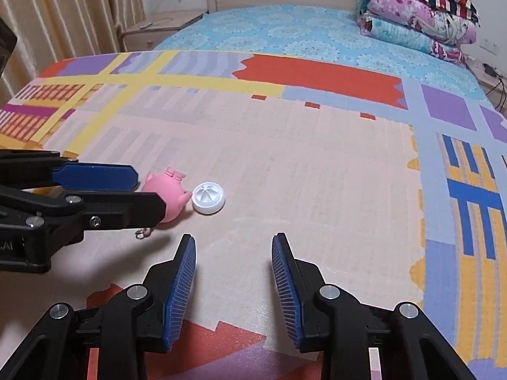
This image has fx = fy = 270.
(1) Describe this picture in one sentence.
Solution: Black gripper jaws reach over a colorful patterned surface holding a small pink object and a round white one, with a bed covered in blue floral fabric in the background.
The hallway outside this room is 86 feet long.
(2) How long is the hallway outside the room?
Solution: 86 feet
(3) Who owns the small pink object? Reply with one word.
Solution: Unknown
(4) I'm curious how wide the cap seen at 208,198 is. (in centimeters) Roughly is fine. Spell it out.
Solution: two centimetres
